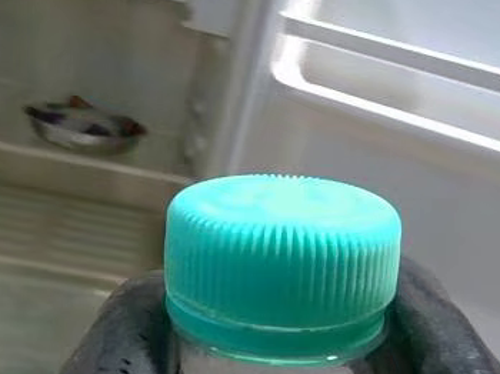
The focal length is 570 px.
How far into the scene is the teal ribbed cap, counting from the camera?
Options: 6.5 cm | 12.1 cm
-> 6.5 cm
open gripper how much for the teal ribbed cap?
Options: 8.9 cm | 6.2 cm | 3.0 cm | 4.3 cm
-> 3.0 cm
